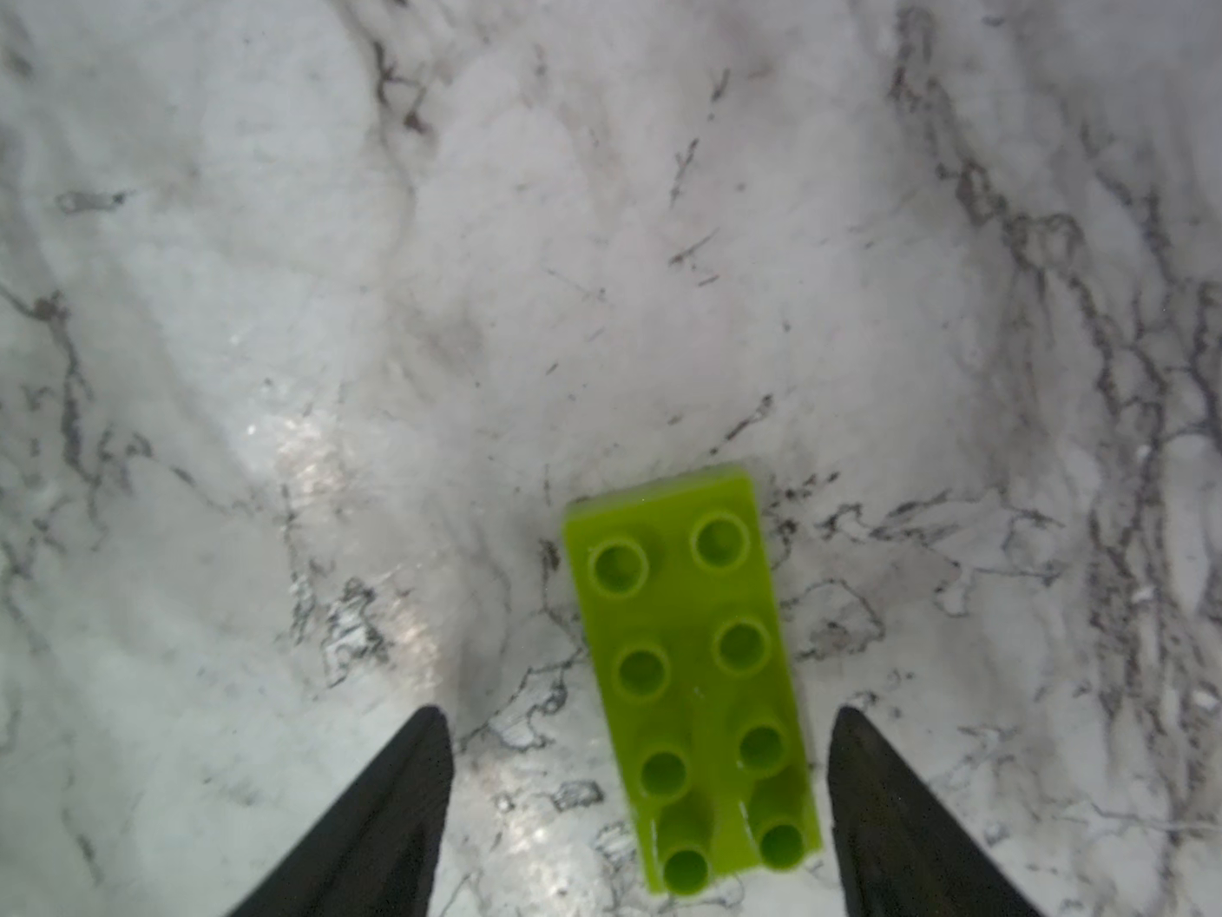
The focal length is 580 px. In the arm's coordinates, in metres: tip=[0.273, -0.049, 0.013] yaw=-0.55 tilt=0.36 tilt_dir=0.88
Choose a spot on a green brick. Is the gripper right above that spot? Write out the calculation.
Green brick: at (696, 668)
Where the gripper would land: (628, 737)
Offset right in the picture ≈ 0.011 m
Offset up in the picture ≈ 0.010 m
Picture right, in the arm's axes = (cos(yaw), sin(yaw)) = (cos(-0.55), sin(-0.55)) = (0.853, -0.523)
Picture up, in the arm's axes = (-sin(yaw), cos(yaw)) = (0.523, 0.853)
Move = offset right · picture right + offset up · picture up = 0.011 · (0.853, -0.523) + 0.010 · (0.523, 0.853) = (0.015, 0.003) m
Goal = tip + move = (0.273, -0.049) + (0.015, 0.003) = (0.288, -0.046) m
Length of the move = √(0.015² + 0.003²) = 0.015 m
Lined up (within 0.02 m)? 0.015 < 0.02, so yes
